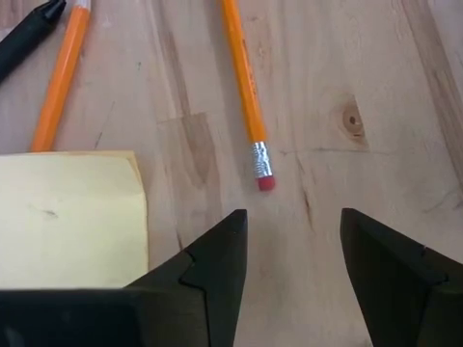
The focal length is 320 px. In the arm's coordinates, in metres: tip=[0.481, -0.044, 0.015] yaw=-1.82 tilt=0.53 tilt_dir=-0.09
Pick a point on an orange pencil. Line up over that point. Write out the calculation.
Orange pencil: pixel (263, 177)
Where the gripper would land: (301, 226)
Error right in the picture: about -0.015 m
Error up in the picture: about 0.020 m
Picture right, in the arm's axes = (cos(yaw), sin(yaw)) = (cos(-1.82), sin(-1.82)) = (-0.247, -0.969)
Picture up, in the arm's axes = (-sin(yaw), cos(yaw)) = (0.969, -0.247)
Move = error right * picture right + error up * picture up = -0.015 * (-0.247, -0.969) + 0.020 * (0.969, -0.247) = (0.023, 0.010) m
Goal = tip + move = (0.481, -0.044) + (0.023, 0.010) = (0.504, -0.034) m
Distance to move = sqrt(0.023^2 + 0.010^2) = 0.025 m
Lined up already (within 0.02 m)? 0.025 >= 0.02, so no
